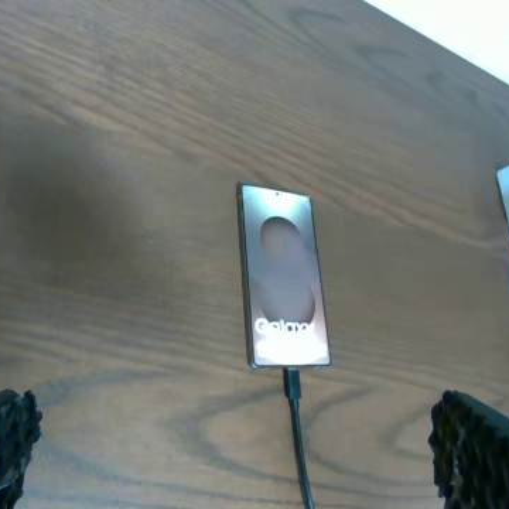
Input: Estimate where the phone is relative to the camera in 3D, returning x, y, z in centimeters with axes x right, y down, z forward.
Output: (3.8, -2.0, 41.2)
